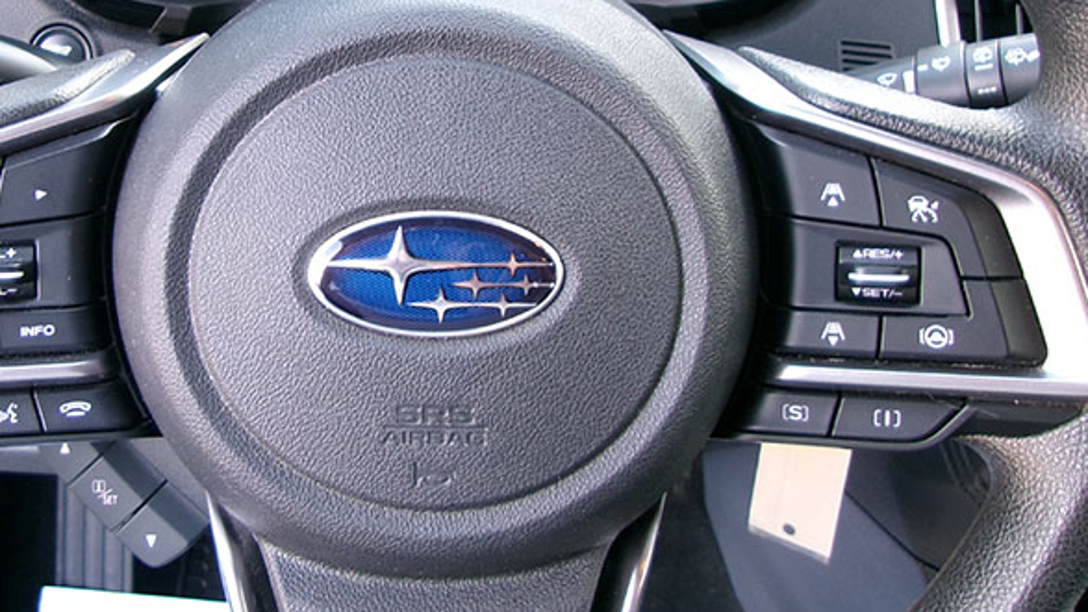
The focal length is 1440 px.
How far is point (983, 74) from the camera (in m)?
0.426
